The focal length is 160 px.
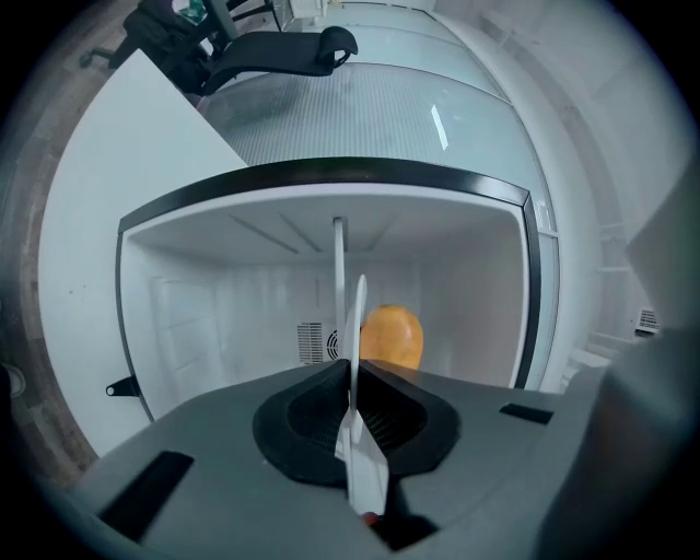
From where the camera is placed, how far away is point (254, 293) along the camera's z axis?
0.925 ft

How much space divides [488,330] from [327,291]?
23.7 cm

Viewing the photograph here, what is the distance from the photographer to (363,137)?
57.0 centimetres

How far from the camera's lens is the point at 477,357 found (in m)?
0.143

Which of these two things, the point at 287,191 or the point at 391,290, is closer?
the point at 287,191

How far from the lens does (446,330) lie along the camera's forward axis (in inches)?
8.06

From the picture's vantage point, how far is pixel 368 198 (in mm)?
97

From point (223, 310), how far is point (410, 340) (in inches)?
12.57

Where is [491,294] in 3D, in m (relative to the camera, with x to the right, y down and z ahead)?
(0.133, 0.015, 0.129)

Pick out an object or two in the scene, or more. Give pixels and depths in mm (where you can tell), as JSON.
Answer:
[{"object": "plate", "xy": [352, 318]}, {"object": "bun", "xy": [391, 336], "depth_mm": 126}]

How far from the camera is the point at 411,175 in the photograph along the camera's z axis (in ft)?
0.299

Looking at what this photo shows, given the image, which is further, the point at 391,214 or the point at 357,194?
the point at 391,214

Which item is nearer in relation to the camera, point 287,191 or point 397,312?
point 287,191

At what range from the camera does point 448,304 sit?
201 mm

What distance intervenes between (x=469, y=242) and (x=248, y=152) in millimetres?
918

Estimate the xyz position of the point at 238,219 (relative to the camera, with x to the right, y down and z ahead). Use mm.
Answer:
(-97, -52, 122)

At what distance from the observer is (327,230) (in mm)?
149

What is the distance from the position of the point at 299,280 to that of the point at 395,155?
0.637 m
